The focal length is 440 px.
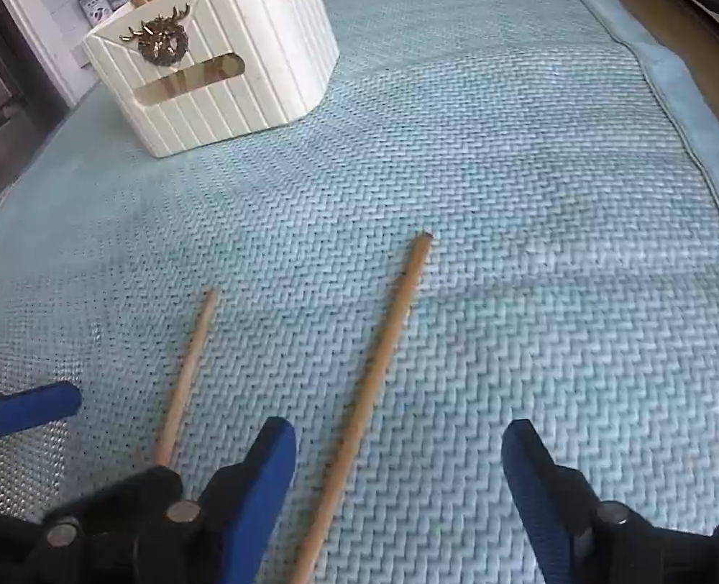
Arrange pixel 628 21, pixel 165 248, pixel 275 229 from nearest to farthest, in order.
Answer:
pixel 275 229, pixel 165 248, pixel 628 21

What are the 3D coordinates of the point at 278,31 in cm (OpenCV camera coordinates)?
(-5.4, -16.5, 24.2)

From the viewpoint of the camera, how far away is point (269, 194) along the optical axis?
24.7cm

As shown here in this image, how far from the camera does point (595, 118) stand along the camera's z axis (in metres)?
0.221

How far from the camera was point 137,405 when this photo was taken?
0.195 metres

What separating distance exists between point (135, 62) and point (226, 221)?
0.145 metres

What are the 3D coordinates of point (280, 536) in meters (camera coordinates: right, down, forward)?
(-0.031, 0.089, 0.143)

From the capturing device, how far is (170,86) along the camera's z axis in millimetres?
269

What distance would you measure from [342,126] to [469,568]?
10.05 inches

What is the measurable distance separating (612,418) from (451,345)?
0.222ft

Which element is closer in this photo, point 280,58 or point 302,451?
point 302,451

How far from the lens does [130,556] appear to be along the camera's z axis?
0.065 m

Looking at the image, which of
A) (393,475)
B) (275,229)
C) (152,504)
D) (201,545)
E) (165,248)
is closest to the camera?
(201,545)

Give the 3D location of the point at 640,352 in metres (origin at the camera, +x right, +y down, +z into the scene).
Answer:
(0.106, 0.022, 0.142)

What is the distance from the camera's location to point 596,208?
0.605 feet

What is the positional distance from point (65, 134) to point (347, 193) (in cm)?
51.7

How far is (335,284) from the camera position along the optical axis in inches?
8.00

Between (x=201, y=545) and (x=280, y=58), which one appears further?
(x=280, y=58)

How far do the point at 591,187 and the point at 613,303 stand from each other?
67mm

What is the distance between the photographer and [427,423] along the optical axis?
153mm

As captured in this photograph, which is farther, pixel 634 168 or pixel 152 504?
pixel 634 168

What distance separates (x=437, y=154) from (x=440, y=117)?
3.7cm

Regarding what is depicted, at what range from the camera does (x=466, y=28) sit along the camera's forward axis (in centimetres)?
32.7
